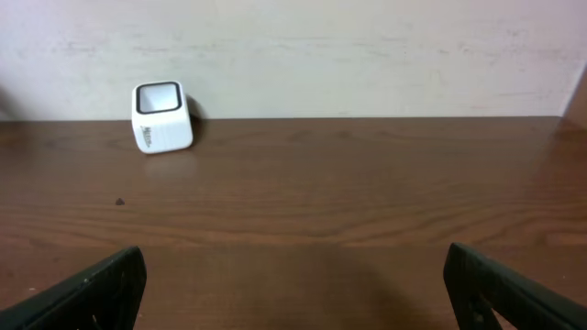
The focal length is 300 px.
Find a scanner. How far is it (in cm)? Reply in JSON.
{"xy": [162, 115], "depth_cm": 47.6}
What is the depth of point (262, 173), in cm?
43.9
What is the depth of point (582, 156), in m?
0.470
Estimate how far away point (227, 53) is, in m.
0.555
